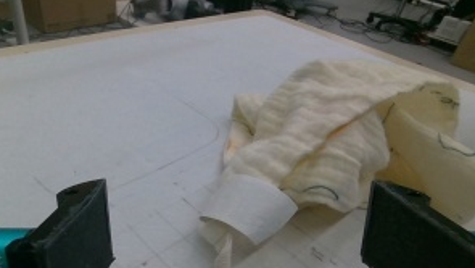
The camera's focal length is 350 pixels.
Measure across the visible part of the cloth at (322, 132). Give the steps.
Real size ≈ 15.7 cm
Endpoints: (232, 124), (463, 146)
Apparent size = √((463 - 232)² + (146 - 124)²) = 232 px
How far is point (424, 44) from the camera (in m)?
2.871
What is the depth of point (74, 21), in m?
2.207
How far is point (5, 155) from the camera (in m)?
0.231
